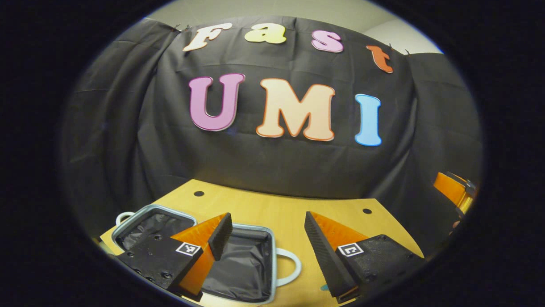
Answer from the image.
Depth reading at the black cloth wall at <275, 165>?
0.635m

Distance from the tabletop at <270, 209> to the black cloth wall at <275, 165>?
0.223m

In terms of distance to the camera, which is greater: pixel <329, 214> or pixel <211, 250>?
pixel <329, 214>

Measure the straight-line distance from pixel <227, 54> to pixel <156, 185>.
0.976m

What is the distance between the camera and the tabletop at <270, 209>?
0.546m

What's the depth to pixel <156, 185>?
0.691m

